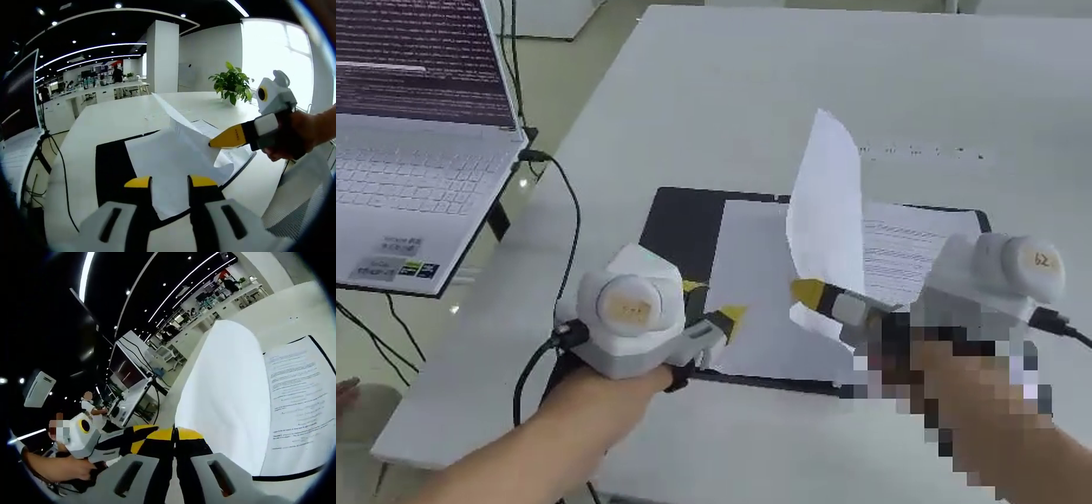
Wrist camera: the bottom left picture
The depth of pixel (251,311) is 503 mm.
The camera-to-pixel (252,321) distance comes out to 409 mm.
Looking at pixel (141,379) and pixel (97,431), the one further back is pixel (141,379).
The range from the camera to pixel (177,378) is 664 mm.
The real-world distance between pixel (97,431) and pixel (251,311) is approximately 967 mm.
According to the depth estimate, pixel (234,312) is 1613 mm from the camera.
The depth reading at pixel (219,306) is 1804 mm.
